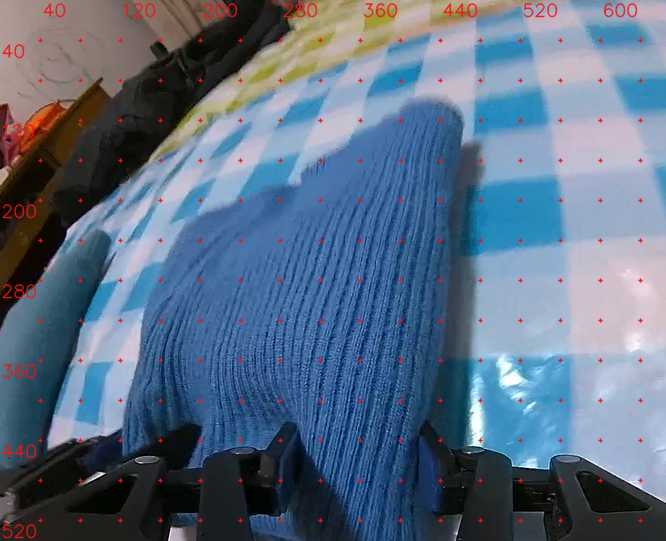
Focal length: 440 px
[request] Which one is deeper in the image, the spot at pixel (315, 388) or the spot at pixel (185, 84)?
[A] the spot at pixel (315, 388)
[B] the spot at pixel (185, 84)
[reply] B
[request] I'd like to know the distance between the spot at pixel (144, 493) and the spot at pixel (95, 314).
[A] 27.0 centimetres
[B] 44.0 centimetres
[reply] B
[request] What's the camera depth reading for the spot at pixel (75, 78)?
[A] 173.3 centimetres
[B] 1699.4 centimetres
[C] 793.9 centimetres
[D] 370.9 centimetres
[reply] A
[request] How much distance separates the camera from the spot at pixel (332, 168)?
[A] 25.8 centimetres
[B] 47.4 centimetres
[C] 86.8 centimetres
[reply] A
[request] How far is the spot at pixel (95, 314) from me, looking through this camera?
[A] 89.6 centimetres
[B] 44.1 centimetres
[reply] B
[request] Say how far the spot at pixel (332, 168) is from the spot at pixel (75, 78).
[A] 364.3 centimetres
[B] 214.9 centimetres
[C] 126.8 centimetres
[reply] B
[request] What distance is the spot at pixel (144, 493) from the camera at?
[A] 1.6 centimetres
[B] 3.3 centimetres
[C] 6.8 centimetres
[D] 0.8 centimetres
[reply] C
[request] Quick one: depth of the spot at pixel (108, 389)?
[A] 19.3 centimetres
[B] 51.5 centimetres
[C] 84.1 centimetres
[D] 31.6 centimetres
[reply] D
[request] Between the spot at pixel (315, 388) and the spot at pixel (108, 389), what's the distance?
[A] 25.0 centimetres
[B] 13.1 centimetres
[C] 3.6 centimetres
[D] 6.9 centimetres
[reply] A
